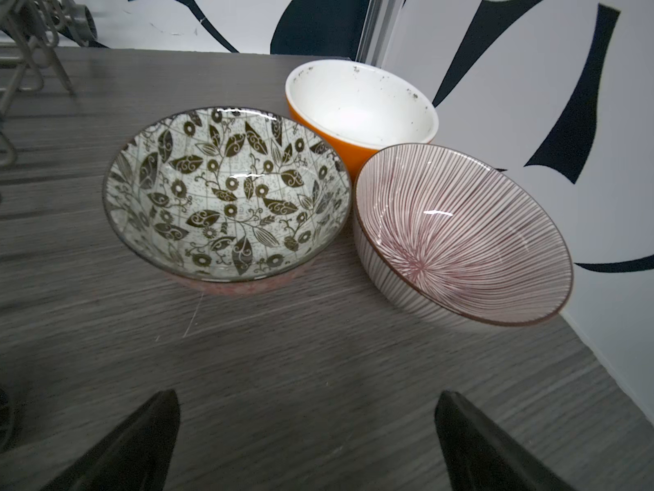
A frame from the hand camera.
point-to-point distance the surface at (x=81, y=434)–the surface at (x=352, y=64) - 28 cm.
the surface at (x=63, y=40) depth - 29 cm.
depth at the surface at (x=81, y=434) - 11 cm.
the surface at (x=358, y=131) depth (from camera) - 26 cm.
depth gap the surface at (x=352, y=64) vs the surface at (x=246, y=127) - 7 cm.
